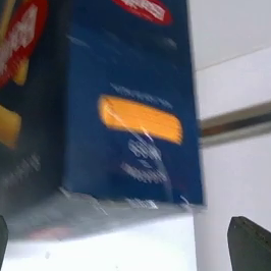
(1) Compare the depth of the pasta box @ (87,85) and pixel (183,104). Which is farther? Return JSON.
Solution: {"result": "pixel (183,104)"}
(2) Could you estimate how far pixel (219,45) is from the camera in millimetres? No need to be exact. Return JSON.
Solution: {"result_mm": 725}
(3) Pixel (69,115) is how far from the camera in millimetres? No need to be exact. Return JSON.
Solution: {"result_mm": 156}
